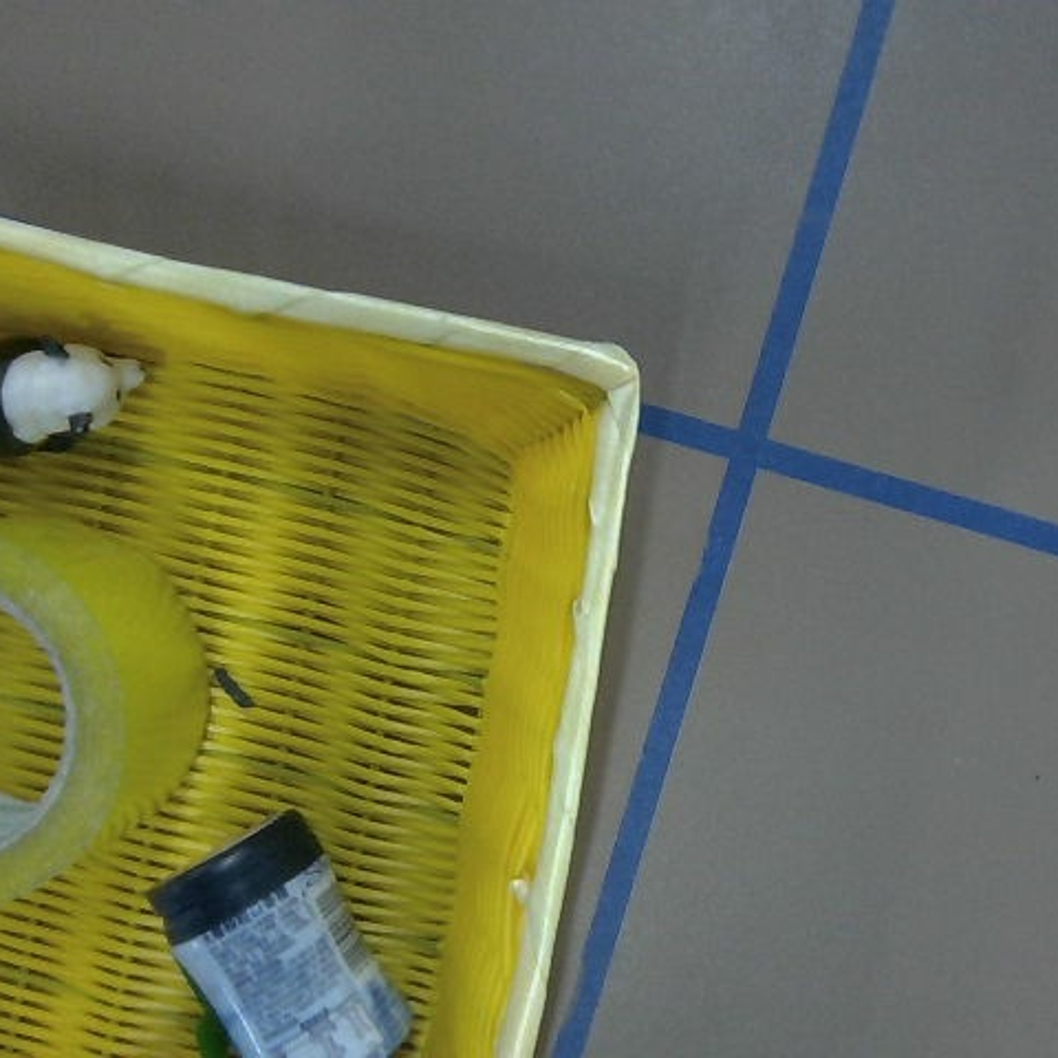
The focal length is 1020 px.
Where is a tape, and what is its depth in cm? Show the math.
Location: (113, 627)
Opposite edges: (93, 530), (93, 847)
Span in the image = 847 − 530 = 317 px
Real span ≈ 9.7 cm
Depth = focal length × real span ÷ span in the image = 1020 × 9.7 ÷ 317 = 31.2 cm
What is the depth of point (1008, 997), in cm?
34.5
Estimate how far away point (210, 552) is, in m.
0.331
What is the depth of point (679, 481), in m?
0.340
